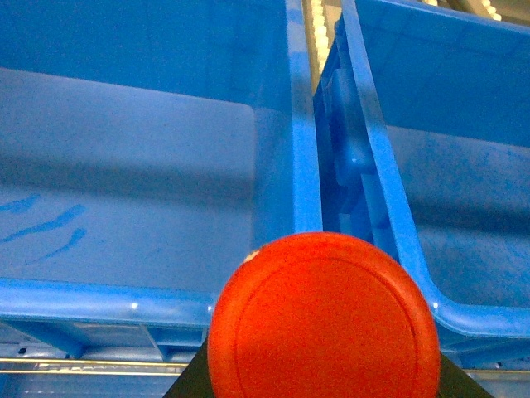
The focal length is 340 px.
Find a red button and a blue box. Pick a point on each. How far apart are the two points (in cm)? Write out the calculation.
Red button: at (320, 317), depth ≈ 6.2 cm
Blue box: at (422, 99), depth ≈ 41.8 cm
Gap in the image plane ≈ 24.2 cm
Depth gap = 41.8 − 6.2 = 35.6 cm
Total distance = √(gap in the image plane² + depth gap²) = √(24.2² + 35.6²) = 43.0 cm
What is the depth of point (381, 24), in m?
0.336
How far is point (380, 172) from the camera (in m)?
0.195
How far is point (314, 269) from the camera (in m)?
0.063
